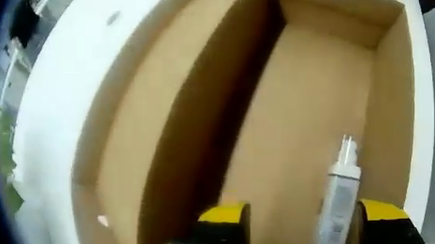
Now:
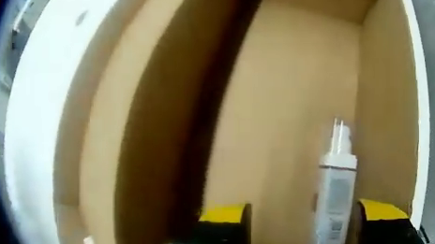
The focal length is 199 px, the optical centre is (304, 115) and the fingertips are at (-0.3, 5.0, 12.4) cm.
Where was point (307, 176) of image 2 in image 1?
[315, 183]
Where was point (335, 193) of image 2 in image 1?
[339, 198]
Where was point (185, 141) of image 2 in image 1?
[207, 149]
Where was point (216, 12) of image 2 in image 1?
[245, 34]
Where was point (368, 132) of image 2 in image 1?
[373, 147]
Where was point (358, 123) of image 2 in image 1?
[365, 140]
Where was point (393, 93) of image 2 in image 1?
[395, 113]
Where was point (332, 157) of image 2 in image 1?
[339, 167]
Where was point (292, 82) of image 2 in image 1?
[308, 101]
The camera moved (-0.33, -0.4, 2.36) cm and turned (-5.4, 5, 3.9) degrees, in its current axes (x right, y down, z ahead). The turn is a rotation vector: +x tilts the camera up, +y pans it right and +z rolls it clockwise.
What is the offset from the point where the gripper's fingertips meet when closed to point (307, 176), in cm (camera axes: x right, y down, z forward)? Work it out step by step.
Same point in image 1: (315, 183)
Lens distortion: too large to triangulate
Depth by eye ≈ 16.4 cm
Right of the camera ≈ 0.2 cm
Down from the camera ≈ 5.2 cm
From the fingertips = (right, down, depth) - fingertips = (0.2, 5.2, 16.4) - (-0.3, 5.0, 12.4) = (0.5, 0.2, 4.0) cm
Would the fingertips close on that exact spot? no
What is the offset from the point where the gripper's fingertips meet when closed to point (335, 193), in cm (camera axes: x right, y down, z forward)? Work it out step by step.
Same point in image 1: (339, 198)
Lens distortion: too large to triangulate
Depth by eye ≈ 13.8 cm
Right of the camera ≈ 2.3 cm
Down from the camera ≈ 5.7 cm
From the fingertips = (right, down, depth) - fingertips = (2.3, 5.7, 13.8) - (-0.3, 5.0, 12.4) = (2.6, 0.7, 1.4) cm
Would the fingertips close on that exact spot? maybe
